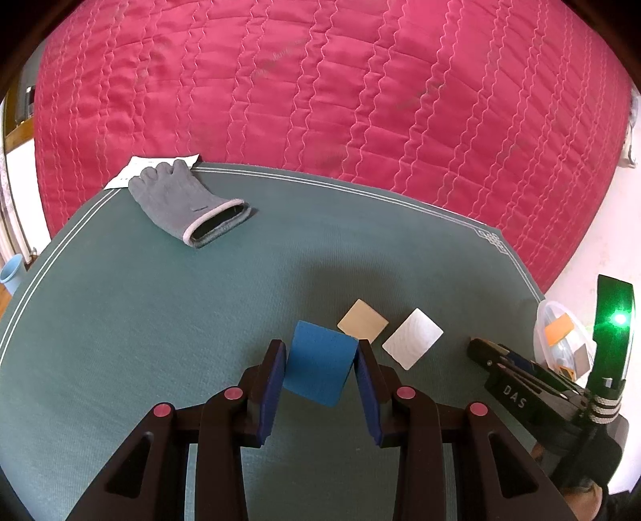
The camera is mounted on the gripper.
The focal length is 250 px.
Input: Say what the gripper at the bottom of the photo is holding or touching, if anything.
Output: The gripper has a blue block between its fingertips.
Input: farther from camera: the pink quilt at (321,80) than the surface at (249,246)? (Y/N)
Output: Y
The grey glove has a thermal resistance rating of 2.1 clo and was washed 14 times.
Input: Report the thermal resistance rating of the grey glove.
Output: The grey glove has a thermal resistance rating of 2.1 clo.
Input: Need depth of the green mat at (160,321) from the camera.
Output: 156mm
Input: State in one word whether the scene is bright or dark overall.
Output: Bright
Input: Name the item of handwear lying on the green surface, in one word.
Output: Glove
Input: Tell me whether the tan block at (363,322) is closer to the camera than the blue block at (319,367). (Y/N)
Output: N
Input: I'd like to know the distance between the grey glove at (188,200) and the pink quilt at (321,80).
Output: 267mm
